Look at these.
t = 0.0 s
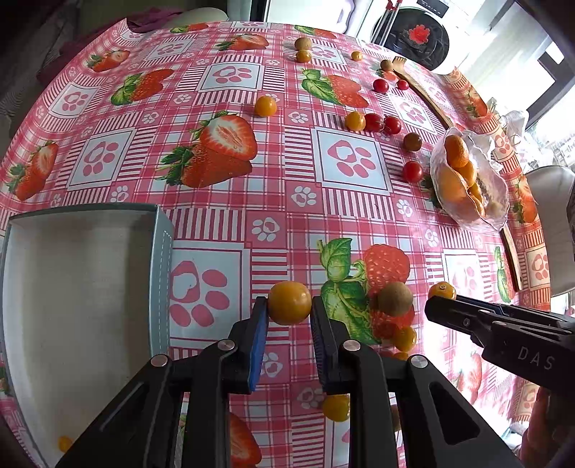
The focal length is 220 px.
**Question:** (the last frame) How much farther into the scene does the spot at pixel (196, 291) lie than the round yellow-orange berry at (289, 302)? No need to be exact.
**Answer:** 29 millimetres.

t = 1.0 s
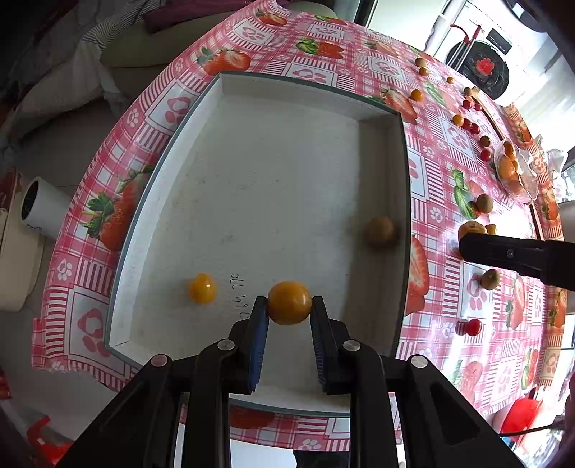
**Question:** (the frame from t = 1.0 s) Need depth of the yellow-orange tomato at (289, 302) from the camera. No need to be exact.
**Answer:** 109 millimetres.

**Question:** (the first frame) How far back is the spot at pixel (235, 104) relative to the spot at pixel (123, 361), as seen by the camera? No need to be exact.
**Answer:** 79 millimetres.

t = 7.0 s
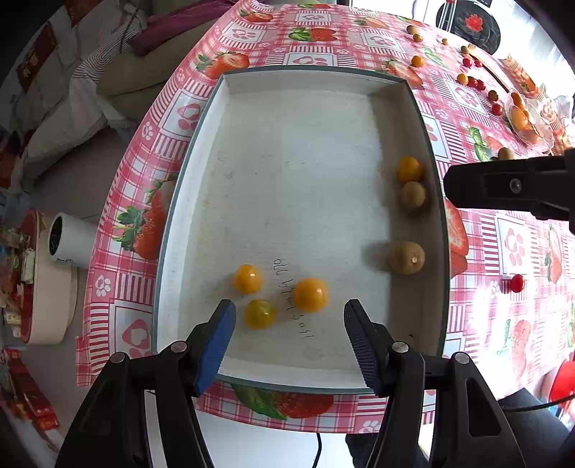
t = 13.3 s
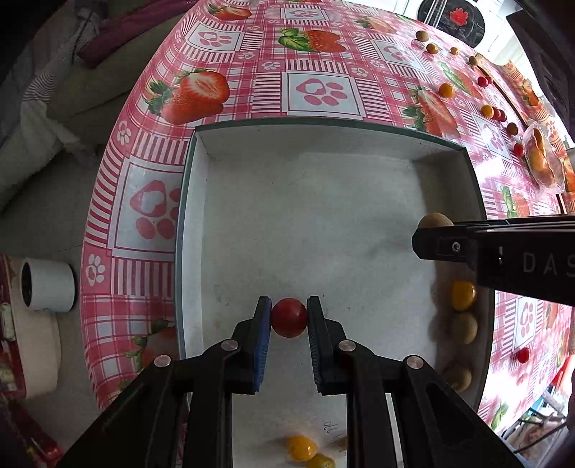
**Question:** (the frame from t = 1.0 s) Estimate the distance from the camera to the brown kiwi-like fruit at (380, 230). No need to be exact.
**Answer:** 165 millimetres.

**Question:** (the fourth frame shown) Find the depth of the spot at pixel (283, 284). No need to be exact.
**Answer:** 138 millimetres.

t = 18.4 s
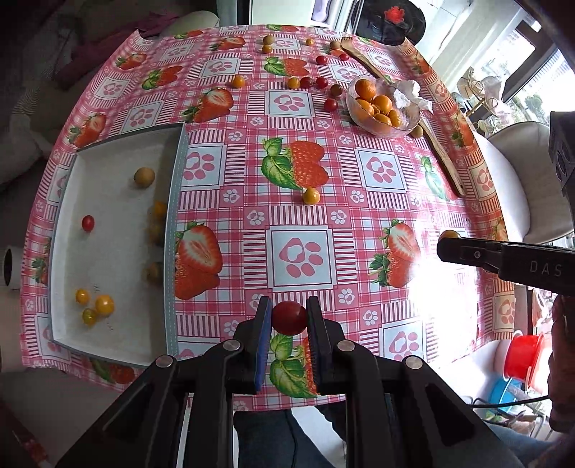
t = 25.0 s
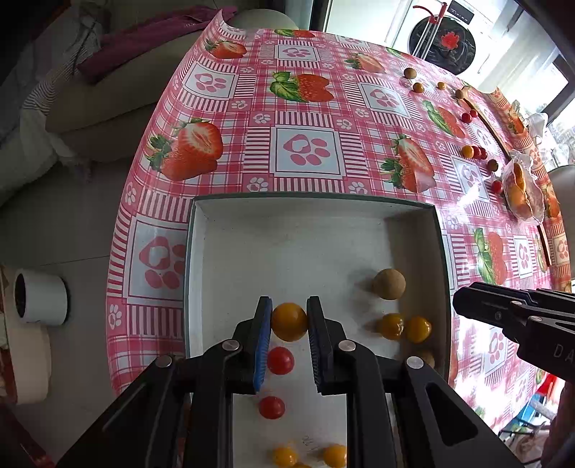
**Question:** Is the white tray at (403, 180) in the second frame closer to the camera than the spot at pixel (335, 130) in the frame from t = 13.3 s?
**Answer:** No.

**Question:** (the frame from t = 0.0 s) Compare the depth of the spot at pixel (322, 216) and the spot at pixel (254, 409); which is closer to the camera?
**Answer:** The spot at pixel (254, 409).

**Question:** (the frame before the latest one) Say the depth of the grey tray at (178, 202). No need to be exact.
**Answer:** 238 millimetres.

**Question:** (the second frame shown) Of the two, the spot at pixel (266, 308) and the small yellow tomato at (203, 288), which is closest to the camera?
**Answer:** The spot at pixel (266, 308).

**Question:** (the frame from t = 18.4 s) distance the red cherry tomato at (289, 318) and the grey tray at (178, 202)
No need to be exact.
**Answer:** 205 millimetres.

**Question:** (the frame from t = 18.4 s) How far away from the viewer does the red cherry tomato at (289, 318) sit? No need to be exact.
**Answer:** 111 millimetres.

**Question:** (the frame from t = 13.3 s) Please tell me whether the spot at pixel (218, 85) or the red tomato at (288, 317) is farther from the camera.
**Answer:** The spot at pixel (218, 85).

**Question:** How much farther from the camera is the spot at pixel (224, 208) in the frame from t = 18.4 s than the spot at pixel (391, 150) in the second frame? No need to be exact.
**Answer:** 46 millimetres.

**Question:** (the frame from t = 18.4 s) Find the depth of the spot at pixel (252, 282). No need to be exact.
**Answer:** 234 millimetres.

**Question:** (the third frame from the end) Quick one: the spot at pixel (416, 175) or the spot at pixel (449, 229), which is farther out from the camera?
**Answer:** The spot at pixel (416, 175).

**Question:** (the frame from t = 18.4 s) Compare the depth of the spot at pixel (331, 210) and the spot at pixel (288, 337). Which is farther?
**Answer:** The spot at pixel (331, 210).

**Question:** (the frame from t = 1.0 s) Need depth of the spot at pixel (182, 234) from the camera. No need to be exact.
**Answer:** 170 millimetres.

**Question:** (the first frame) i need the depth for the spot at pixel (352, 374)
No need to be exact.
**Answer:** 68 millimetres.

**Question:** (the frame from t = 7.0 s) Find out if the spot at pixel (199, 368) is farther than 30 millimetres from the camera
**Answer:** Yes.

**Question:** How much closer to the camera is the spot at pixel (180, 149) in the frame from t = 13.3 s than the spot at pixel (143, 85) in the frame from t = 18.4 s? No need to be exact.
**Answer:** 134 millimetres.

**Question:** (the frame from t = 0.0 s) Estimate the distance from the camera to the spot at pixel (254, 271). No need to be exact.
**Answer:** 148 millimetres.

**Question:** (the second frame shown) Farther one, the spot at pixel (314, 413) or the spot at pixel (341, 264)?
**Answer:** The spot at pixel (341, 264).

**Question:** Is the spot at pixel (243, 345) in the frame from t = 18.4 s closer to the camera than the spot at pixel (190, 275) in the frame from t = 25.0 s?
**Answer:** Yes.

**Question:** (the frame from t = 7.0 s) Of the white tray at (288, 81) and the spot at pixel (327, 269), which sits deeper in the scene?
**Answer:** The white tray at (288, 81).

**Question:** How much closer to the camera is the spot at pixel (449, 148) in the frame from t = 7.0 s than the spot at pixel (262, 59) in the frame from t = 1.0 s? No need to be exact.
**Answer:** 61 millimetres.

